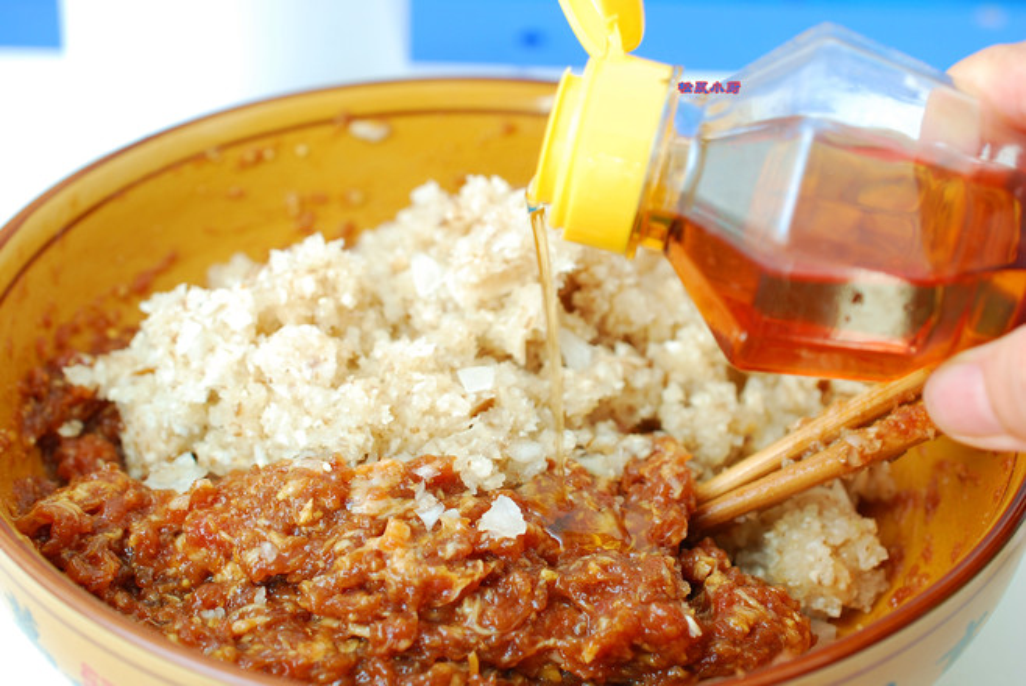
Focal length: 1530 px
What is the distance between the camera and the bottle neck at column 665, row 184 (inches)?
approximately 12.5 inches
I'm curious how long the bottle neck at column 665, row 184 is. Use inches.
approximately 1.2 inches
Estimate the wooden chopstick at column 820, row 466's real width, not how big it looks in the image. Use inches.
approximately 0.3 inches
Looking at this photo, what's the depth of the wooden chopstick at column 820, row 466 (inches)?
approximately 14.5 inches
